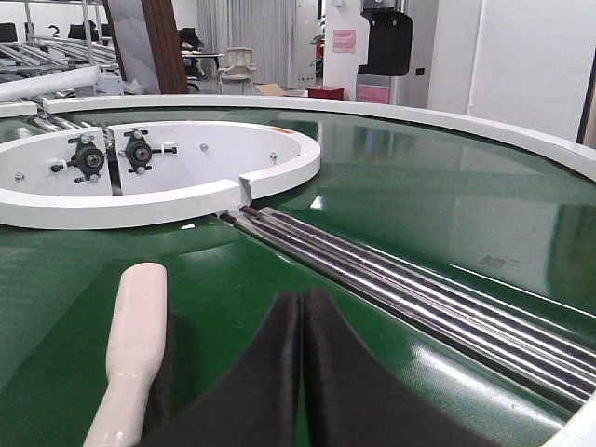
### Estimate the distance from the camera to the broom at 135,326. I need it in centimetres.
32.2

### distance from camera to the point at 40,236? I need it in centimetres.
59.3

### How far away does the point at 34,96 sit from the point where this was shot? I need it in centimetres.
180.7

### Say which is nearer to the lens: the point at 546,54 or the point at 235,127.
point at 235,127

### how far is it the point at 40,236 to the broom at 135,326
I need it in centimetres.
35.0

